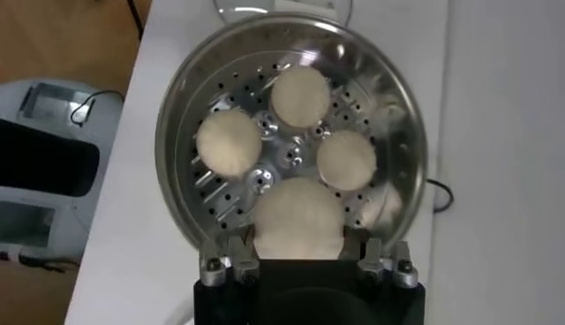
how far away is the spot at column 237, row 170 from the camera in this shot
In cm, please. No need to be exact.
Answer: 33
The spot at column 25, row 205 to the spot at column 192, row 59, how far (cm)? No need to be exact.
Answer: 91
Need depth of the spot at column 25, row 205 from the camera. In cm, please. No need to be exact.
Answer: 85
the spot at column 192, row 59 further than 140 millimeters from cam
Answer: Yes.
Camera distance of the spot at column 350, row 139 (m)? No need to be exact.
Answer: 0.34
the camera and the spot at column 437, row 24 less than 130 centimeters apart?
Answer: Yes.
